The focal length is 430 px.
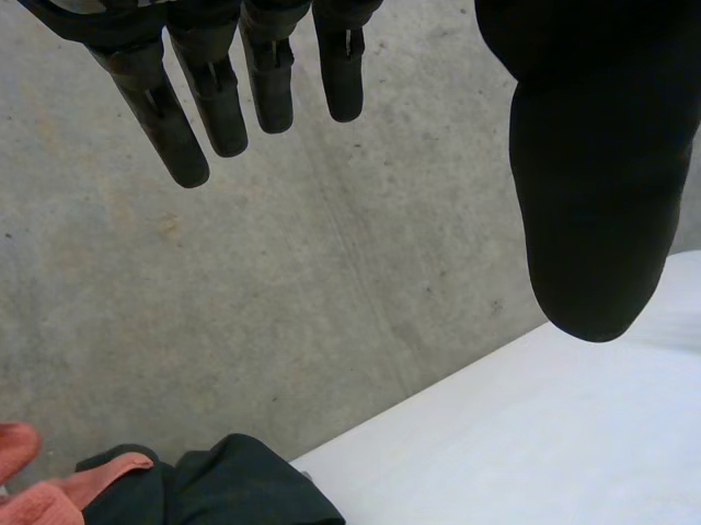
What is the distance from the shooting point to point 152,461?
16.47 inches

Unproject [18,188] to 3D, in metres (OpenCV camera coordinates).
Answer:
(-0.459, -0.107, 0.585)

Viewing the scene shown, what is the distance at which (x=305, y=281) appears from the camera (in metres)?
0.689

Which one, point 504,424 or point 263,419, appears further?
point 263,419

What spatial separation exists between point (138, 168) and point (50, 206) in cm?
12.7

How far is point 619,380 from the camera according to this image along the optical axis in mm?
518

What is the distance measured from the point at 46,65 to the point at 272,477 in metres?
0.630

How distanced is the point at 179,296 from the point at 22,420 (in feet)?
0.849

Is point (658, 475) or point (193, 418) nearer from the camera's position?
point (658, 475)

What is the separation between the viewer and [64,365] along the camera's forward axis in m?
0.594

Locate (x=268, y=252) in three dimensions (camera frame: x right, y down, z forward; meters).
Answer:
(-0.130, -0.022, 0.675)

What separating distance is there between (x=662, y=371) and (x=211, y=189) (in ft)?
2.111

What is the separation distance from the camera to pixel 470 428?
1.805ft

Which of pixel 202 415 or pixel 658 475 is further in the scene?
pixel 202 415

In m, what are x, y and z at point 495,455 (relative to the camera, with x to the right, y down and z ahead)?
(0.159, 0.210, 0.473)

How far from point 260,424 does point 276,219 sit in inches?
12.65

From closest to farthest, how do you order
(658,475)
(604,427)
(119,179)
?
1. (658,475)
2. (604,427)
3. (119,179)

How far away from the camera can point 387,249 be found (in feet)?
2.391

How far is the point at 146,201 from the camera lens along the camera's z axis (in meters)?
0.629

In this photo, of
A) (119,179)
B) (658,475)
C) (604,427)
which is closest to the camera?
(658,475)

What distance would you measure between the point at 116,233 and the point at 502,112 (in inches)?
27.19

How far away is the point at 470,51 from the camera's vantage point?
2.574 feet

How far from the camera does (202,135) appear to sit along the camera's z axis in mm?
652
